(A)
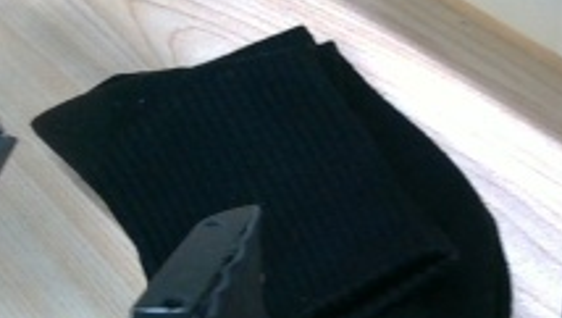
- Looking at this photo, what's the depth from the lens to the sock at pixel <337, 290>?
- 0.144 m
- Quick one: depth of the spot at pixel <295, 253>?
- 0.154 m
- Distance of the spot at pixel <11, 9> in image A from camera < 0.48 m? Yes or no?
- yes
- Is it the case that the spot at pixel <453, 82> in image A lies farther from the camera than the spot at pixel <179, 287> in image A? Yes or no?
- yes
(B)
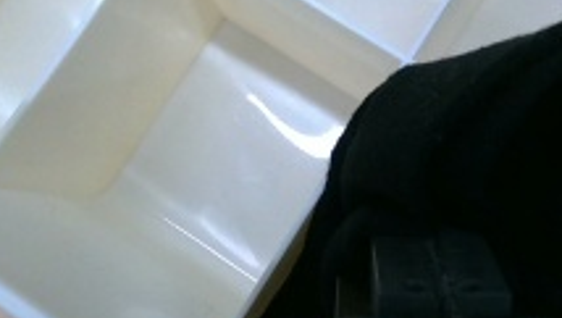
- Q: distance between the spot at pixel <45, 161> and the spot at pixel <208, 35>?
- 0.055 m
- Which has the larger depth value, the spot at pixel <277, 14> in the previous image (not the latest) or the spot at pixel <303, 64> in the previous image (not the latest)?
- the spot at pixel <277, 14> in the previous image (not the latest)
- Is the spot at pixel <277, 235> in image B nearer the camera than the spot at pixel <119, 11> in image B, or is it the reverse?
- the spot at pixel <119, 11> in image B
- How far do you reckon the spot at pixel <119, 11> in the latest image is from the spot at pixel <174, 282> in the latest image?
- 0.059 m
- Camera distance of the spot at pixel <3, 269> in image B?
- 0.086 m
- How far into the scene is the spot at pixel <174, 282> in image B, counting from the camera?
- 0.133 m
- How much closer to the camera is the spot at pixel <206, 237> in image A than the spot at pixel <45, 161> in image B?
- 0.039 m
